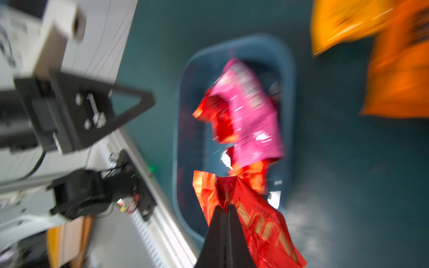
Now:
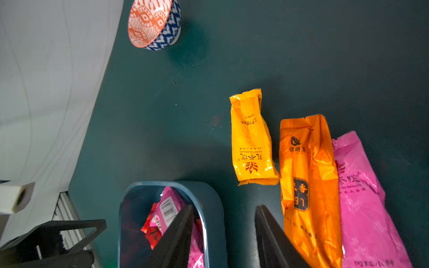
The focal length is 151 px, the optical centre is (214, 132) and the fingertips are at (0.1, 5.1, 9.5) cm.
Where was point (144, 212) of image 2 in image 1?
[197, 97]
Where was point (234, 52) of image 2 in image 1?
out of view
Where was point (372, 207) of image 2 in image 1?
out of view
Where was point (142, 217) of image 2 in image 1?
[195, 101]
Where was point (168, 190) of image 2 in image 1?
[232, 63]
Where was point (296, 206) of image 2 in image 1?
[420, 39]
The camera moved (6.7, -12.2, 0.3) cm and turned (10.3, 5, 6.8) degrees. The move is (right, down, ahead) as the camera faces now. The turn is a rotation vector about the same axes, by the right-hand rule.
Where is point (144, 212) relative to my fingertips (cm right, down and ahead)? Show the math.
Same point in image 1: (197, 97)
Lens distortion: small, but non-square pixels can throw off triangulation
Depth ≈ 25.0 cm
Right of the camera ≈ -11.8 cm
Down from the camera ≈ 12.4 cm
From the fingertips = (right, down, depth) − fingertips = (-11.8, 12.4, 25.0) − (0.1, 5.1, 9.5) = (-11.9, 7.3, 15.5) cm
Between the fingers? no
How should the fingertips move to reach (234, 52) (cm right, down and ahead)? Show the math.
Same point in image 1: out of view, so can't triangulate
Depth ≈ 24.6 cm
Right of the camera ≈ 3.2 cm
Down from the camera ≈ -12.2 cm
From the fingertips = (right, down, depth) − fingertips = (3.2, -12.2, 24.6) − (0.1, 5.1, 9.5) = (3.1, -17.3, 15.1) cm
Between the fingers? no
